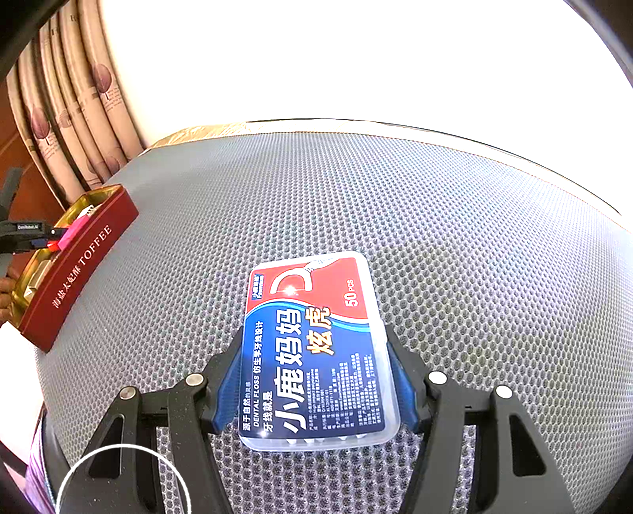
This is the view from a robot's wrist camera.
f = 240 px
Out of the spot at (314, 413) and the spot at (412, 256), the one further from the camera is the spot at (412, 256).
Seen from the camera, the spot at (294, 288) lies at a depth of 11.3 cm.
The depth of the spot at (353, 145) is 31.5 cm.
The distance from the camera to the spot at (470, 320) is 14.2 cm.
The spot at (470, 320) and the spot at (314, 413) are 12.7 cm apart.
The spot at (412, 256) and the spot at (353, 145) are 21.4 cm apart.
